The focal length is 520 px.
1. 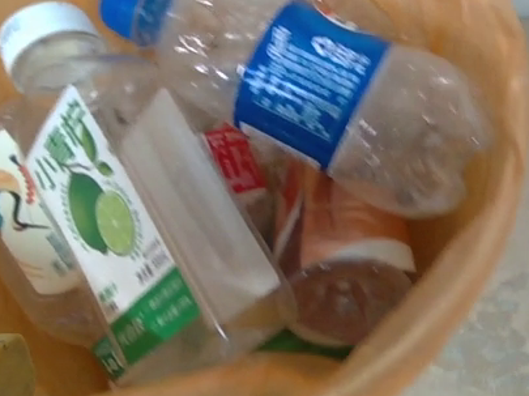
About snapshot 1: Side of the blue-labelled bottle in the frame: right.
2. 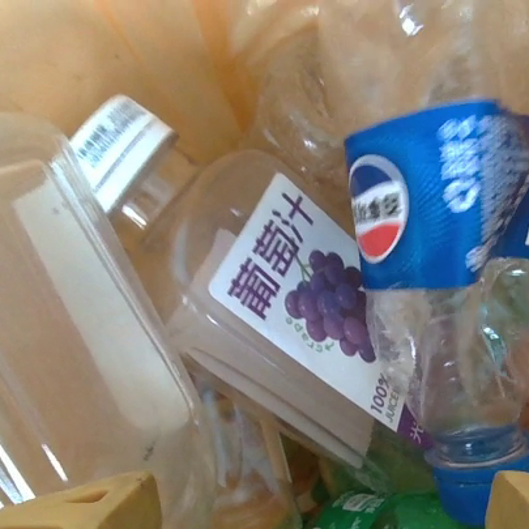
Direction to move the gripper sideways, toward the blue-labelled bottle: right.
